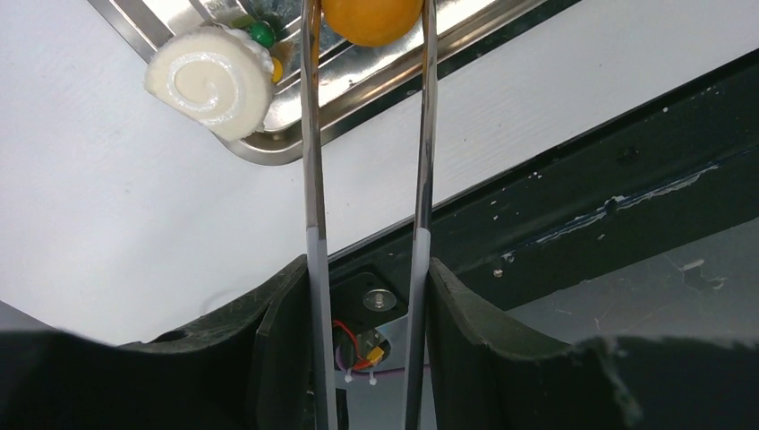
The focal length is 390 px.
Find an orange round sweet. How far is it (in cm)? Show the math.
Position in the image: (372, 22)
Edge pixels: (328, 23), (414, 23)
Size in the image = 414 − 328 = 86 px
Physical size ≈ 3.9 cm
Distance = focal length × physical size / size in the image = 390 × 3.9 / 86 = 17.7 cm
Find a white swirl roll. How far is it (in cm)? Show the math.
Position in the image: (207, 76)
Edge pixels: (191, 117), (240, 38)
Size in the image = √((240 − 191)² + (117 − 38)²) = 93 px
Physical size ≈ 4.9 cm
Distance = focal length × physical size / size in the image = 390 × 4.9 / 93 = 20.5 cm
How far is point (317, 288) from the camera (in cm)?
12.9
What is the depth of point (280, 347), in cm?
9.5
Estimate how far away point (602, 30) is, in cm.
21.8
